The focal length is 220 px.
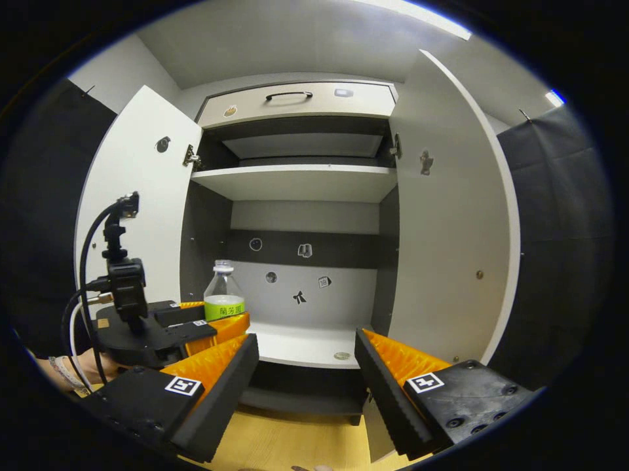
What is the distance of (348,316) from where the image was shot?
593 mm

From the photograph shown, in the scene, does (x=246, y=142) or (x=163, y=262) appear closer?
(x=163, y=262)

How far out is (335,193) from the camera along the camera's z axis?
1.801 ft

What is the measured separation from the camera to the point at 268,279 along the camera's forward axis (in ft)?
2.030

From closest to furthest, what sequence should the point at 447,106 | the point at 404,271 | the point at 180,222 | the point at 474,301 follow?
1. the point at 474,301
2. the point at 447,106
3. the point at 404,271
4. the point at 180,222

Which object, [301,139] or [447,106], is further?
[301,139]

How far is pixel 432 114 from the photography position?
20.2 centimetres

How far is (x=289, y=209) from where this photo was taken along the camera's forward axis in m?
0.629

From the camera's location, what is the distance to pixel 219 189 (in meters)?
0.515

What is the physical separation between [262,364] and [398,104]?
3.043 feet

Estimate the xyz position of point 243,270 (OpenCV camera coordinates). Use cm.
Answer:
(-22.4, 12.5, 62.7)

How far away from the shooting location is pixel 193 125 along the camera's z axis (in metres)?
0.382

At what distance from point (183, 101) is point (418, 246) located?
6.506ft

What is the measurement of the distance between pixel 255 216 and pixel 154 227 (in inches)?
13.51

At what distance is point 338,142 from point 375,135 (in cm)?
11.8

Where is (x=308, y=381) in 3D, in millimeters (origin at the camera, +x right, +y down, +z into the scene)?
(-9, 536, 528)

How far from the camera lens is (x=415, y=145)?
10.97 inches

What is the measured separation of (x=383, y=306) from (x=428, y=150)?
1.332 feet

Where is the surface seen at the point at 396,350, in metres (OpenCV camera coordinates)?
(0.050, 0.076, 0.100)

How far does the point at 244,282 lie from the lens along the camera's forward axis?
0.624m

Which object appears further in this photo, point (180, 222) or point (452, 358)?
point (180, 222)

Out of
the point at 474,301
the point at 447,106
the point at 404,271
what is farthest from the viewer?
the point at 404,271

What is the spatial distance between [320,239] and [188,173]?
41.3cm
